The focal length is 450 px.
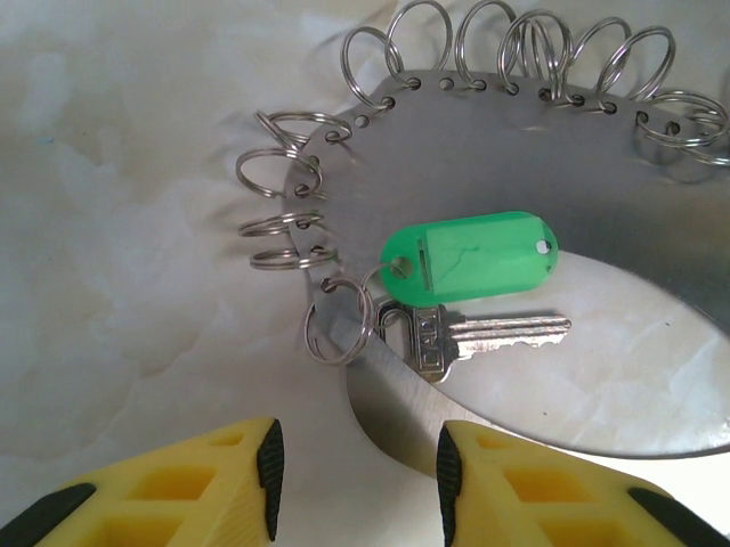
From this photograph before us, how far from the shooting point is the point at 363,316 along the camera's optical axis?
12.5 cm

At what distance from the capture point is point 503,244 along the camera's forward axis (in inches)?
4.78

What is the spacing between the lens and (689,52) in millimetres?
136

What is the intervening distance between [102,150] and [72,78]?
26 mm

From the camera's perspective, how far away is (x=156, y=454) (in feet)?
0.24

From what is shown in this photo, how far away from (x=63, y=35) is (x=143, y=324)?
95 millimetres

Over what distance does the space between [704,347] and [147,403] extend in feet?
0.51

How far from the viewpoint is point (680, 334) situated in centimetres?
12.3

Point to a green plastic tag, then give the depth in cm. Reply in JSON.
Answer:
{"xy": [468, 256], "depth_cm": 12.1}

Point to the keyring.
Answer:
[553,82]

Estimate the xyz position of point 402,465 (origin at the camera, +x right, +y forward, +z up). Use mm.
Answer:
(12, 118, -50)

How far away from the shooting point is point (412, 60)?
5.35 inches

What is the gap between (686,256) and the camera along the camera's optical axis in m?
0.13

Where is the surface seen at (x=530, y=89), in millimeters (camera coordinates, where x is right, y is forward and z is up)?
(52, 134, 57)

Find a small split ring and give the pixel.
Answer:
(337, 323)

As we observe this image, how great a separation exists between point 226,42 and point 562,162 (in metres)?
0.11

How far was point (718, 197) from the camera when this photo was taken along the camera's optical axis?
12.9 centimetres
